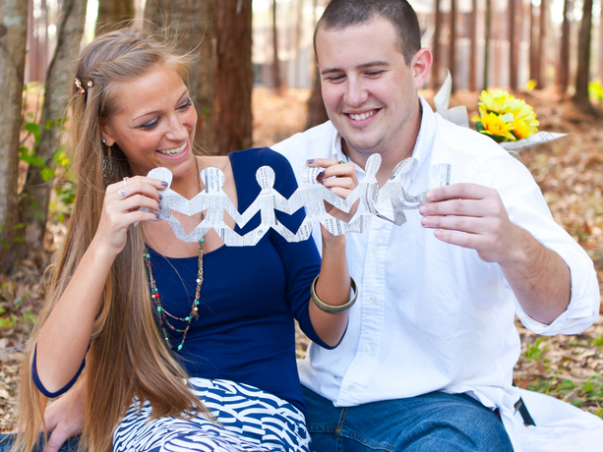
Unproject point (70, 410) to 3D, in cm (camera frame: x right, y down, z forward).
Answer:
(-76, 61, 235)

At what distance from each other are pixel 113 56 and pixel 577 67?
418 inches

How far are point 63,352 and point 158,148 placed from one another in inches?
25.9

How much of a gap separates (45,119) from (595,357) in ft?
12.3

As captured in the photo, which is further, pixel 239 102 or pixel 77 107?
pixel 239 102

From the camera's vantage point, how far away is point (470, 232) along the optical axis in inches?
69.8

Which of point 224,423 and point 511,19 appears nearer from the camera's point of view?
point 224,423

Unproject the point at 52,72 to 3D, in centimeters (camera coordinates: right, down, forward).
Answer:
(-159, -98, 464)

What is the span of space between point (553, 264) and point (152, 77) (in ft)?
4.18

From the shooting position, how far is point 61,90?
4685 millimetres

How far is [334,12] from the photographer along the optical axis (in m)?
2.37

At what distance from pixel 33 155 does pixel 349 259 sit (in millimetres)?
2962

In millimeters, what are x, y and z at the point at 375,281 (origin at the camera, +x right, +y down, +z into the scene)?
(242, 182, 2312)

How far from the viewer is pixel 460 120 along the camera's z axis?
2.71 metres

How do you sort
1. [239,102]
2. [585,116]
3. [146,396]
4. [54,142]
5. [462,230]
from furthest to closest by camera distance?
[585,116] > [239,102] > [54,142] > [146,396] > [462,230]

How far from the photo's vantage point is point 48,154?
469 cm

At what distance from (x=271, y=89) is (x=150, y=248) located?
15.0 metres

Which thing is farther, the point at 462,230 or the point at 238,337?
the point at 238,337

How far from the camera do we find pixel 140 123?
7.04 feet

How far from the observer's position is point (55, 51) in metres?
4.65

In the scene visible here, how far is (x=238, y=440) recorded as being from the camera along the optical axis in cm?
197

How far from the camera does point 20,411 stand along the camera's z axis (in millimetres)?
2295

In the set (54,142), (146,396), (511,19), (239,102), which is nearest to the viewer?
(146,396)
